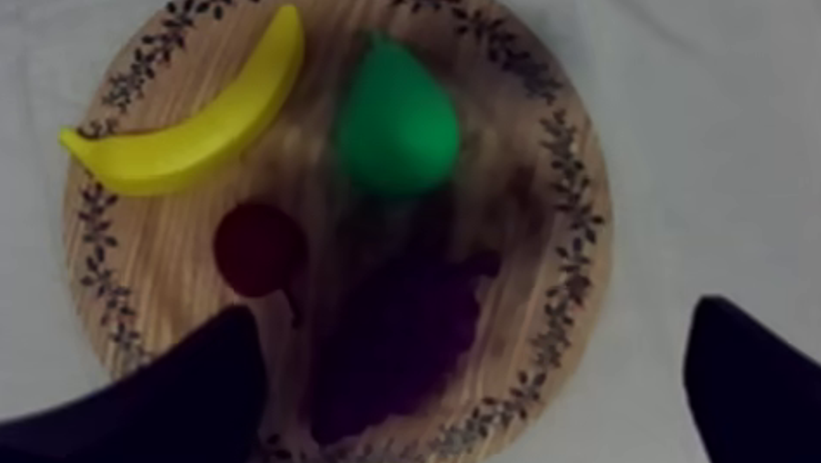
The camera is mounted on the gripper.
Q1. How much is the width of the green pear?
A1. about 61 mm

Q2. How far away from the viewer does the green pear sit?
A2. about 315 mm

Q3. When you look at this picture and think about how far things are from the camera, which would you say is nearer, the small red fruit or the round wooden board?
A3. the small red fruit

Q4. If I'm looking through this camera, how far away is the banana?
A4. about 306 mm

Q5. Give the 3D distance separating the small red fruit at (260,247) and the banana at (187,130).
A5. about 69 mm

